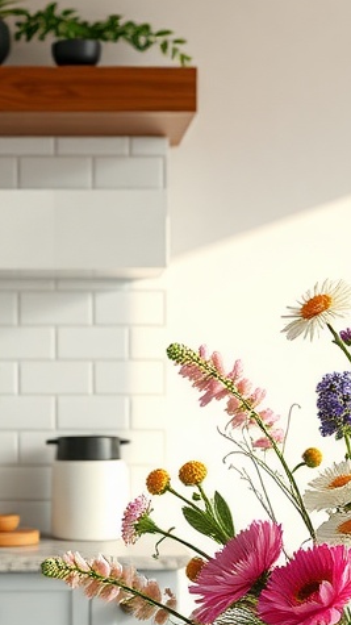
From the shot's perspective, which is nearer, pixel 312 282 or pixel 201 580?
pixel 201 580

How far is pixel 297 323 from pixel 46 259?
89.6 inches

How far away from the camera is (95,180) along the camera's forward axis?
350cm

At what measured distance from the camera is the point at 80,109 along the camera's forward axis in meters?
3.16

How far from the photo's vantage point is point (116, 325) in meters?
3.51

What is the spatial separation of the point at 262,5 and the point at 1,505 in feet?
5.64

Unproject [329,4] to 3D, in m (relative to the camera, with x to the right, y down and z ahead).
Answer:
(0.47, -0.94, 3.73)

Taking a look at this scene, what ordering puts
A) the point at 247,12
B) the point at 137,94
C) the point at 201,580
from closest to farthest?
1. the point at 201,580
2. the point at 137,94
3. the point at 247,12

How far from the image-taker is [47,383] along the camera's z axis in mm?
3480

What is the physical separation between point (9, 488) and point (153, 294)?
0.73m

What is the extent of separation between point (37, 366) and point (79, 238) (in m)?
0.51

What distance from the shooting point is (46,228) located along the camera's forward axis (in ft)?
10.4

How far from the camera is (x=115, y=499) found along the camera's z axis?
315cm

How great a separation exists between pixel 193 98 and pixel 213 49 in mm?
591

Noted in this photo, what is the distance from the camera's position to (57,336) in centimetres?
349

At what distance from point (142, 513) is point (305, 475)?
302cm

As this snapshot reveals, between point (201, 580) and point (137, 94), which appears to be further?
point (137, 94)

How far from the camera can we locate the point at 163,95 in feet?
10.3

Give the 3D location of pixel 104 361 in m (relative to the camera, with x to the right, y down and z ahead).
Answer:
(-0.21, 0.15, 3.50)

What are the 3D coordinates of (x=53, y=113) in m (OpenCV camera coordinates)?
(-0.33, -0.53, 3.17)

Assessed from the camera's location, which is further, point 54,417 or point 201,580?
point 54,417

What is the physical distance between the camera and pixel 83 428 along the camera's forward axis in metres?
3.47

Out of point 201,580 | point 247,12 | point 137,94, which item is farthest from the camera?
point 247,12
